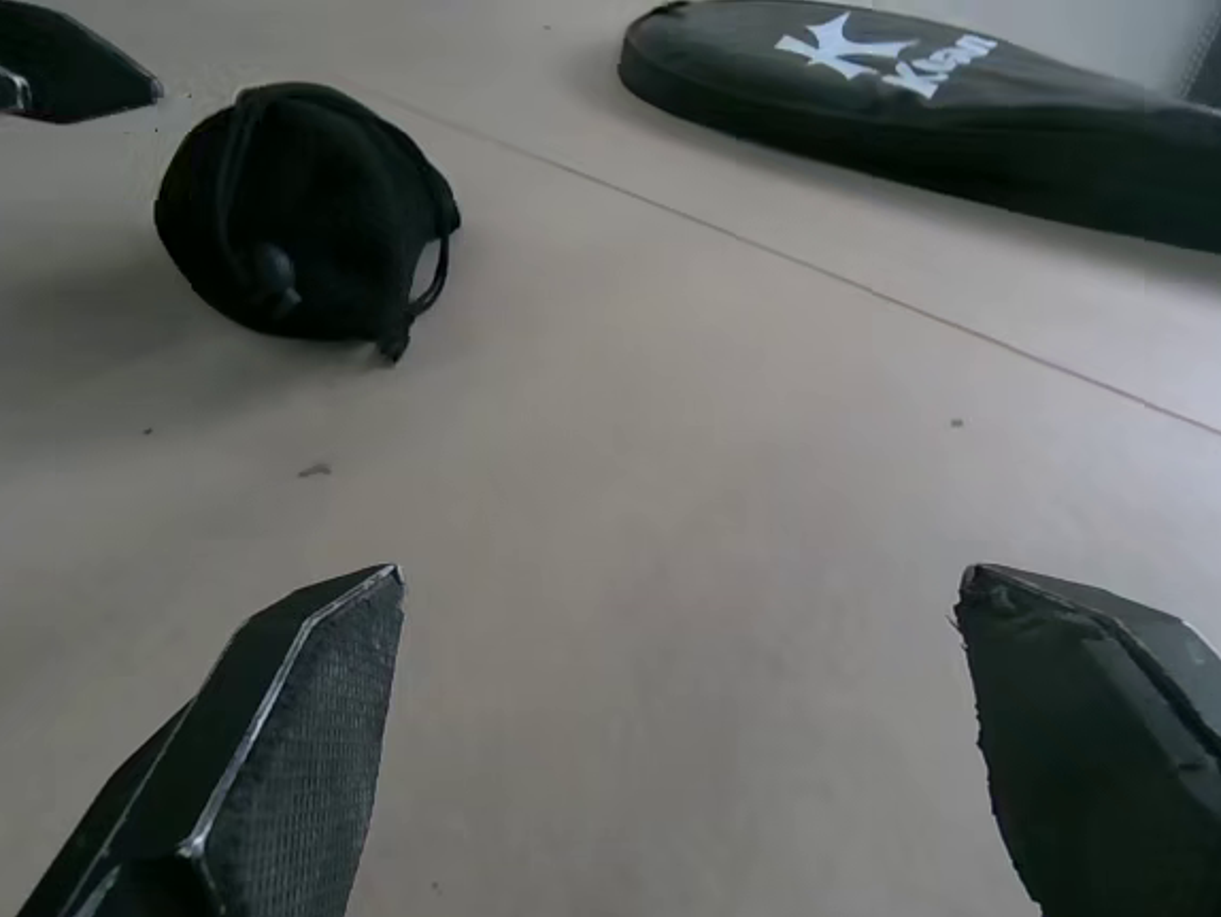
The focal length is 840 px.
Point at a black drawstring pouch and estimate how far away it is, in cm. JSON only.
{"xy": [298, 207], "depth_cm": 25.1}
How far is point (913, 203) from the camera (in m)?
0.392
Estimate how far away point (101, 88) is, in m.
0.222
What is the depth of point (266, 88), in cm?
25.2
